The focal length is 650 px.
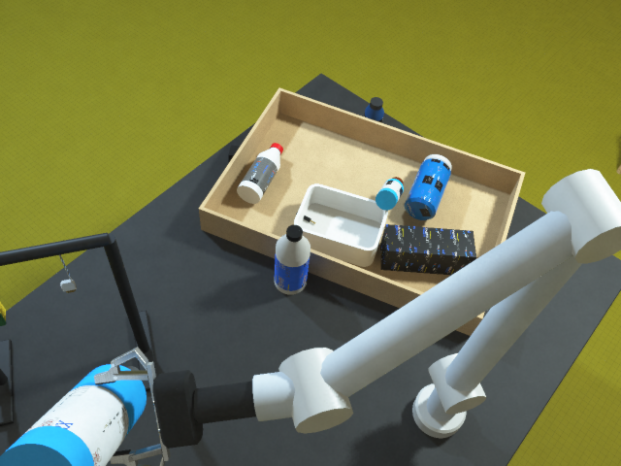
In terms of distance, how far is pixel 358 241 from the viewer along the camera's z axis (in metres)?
1.384

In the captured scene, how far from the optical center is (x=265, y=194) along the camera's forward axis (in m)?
1.443

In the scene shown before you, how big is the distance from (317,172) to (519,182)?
0.449 metres

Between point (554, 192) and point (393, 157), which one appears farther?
point (393, 157)

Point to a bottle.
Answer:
[389,193]

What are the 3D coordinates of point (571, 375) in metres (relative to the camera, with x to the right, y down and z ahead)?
(0.871, 0.475, 2.162)

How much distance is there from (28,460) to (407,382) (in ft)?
2.463

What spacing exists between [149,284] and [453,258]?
2.008 feet

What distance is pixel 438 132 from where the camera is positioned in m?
2.769

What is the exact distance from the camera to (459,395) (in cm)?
102.3

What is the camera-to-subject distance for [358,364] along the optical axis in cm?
72.6

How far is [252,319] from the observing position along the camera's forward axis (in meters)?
1.266

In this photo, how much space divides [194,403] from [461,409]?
19.59 inches

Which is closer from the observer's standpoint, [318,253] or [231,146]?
[318,253]

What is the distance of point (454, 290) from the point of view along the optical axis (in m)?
0.708

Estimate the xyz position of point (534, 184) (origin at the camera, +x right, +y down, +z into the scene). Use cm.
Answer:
(91.1, -19.6, 263.6)

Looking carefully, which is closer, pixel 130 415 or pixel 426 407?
pixel 130 415

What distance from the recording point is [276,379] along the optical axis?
0.752 meters
